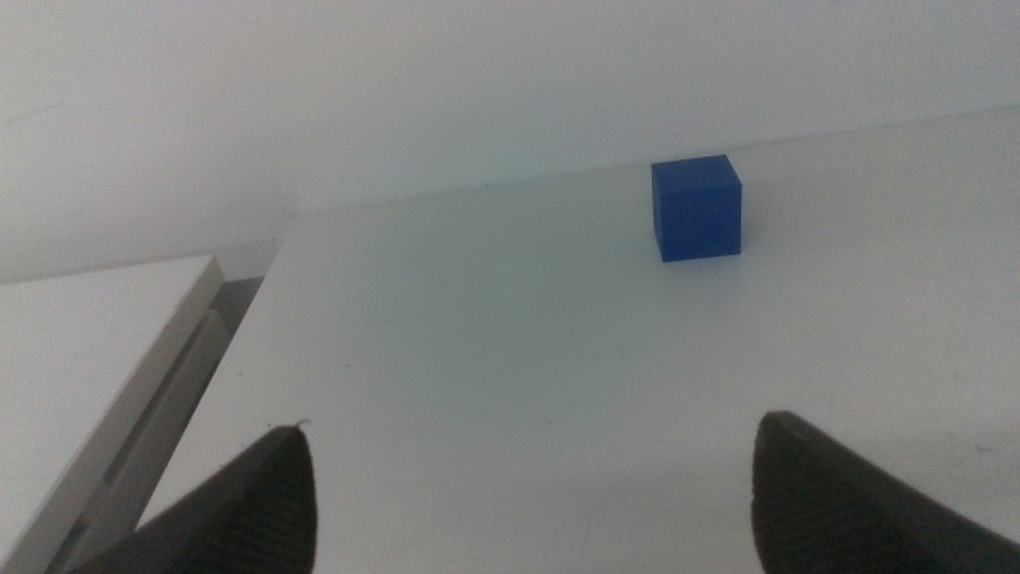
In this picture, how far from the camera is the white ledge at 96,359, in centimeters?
48.3 cm
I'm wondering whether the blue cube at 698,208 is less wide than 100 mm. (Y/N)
Y
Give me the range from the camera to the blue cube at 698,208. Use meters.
0.446 m
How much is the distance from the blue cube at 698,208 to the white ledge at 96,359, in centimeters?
40.5 cm
